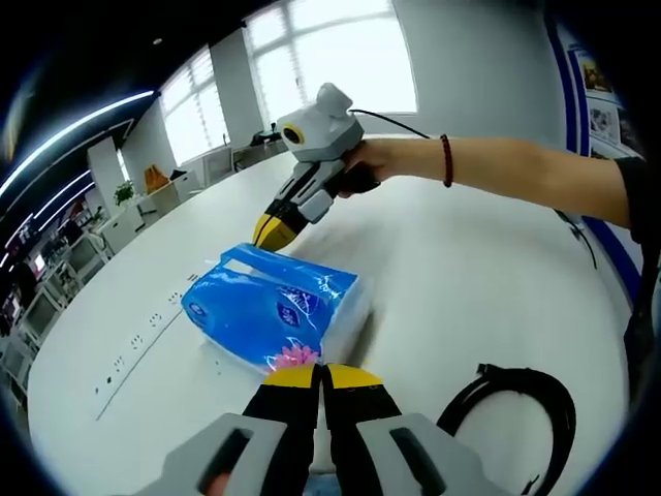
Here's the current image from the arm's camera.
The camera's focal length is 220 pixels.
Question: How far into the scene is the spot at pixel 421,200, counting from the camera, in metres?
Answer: Depth: 0.353 metres.

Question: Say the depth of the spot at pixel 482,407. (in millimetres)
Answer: Around 97 millimetres.

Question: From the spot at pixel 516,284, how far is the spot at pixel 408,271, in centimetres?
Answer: Estimated: 13.0 centimetres.

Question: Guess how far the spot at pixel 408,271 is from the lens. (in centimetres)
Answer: It's about 22.0 centimetres away.

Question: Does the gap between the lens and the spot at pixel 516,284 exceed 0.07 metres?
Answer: Yes.

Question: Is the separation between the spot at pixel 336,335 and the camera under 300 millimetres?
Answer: Yes.

